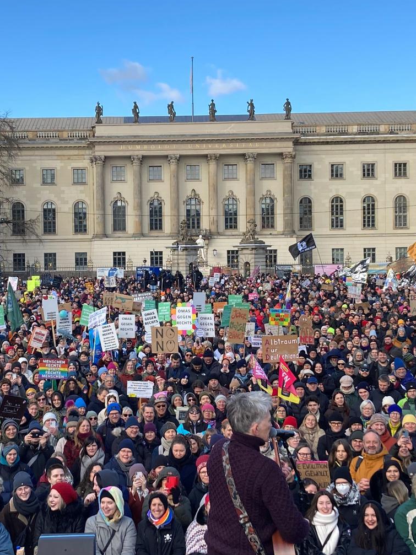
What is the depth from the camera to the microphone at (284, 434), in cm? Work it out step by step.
Opposite edges: (270, 431), (295, 434)
Actual span across the line of sight ≈ 18.3 cm
Span in the image = √((295 − 270)² + (434 − 431)²) = 25 px
Focal length ≈ 730 px
Distance from the camera = focal length × actual span / span in the image = 730 × 18.3 / 25 = 534.4 cm
